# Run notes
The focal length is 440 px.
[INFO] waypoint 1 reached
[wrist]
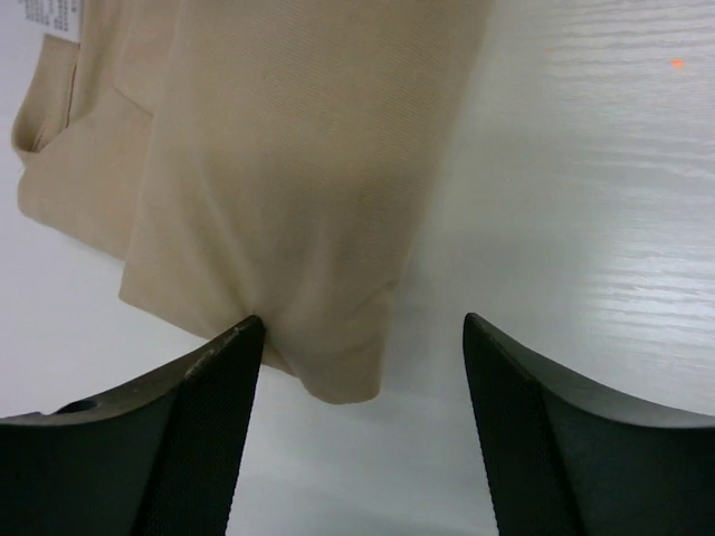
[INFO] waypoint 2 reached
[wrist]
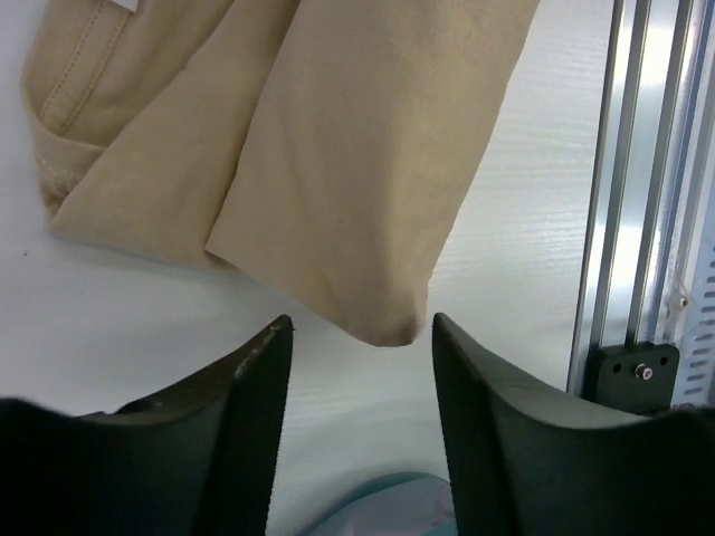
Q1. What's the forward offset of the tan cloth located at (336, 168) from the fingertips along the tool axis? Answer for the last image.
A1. 1.5 in.

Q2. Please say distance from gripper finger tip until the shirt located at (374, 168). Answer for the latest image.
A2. I estimate 2.1 in.

